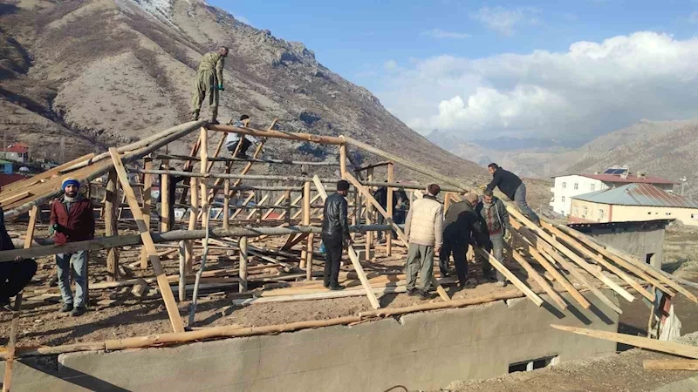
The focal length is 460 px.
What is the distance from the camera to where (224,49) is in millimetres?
8531

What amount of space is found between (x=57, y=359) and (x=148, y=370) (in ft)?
3.04

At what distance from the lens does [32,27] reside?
65.4 m

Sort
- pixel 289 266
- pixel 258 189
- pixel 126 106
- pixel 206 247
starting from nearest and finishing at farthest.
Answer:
pixel 206 247 → pixel 289 266 → pixel 258 189 → pixel 126 106

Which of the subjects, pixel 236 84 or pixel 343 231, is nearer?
pixel 343 231

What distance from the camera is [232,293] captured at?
7188mm

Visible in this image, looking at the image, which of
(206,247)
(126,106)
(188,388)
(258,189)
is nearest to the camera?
(188,388)

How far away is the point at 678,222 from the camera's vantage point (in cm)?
3725

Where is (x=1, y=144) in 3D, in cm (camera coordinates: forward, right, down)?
(3709, -2790, -417)

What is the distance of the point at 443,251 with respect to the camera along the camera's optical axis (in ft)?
28.4

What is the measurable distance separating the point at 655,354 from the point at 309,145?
51.0 metres

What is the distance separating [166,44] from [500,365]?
2899 inches

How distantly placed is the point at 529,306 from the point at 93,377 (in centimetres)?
679

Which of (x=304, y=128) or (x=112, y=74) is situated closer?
(x=112, y=74)

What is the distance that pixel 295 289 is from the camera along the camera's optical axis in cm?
742

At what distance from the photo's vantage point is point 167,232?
21.5 ft

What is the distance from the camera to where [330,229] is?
7.28m

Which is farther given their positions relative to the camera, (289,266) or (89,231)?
(289,266)

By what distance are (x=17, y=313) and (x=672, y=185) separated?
5658cm

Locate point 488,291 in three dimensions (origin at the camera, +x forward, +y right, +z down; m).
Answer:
(8.31, 2.50, 1.72)

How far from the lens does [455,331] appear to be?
24.4 feet

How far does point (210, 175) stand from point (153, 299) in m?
1.97

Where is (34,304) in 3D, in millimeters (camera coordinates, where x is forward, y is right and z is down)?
(6230, -4240, 1464)
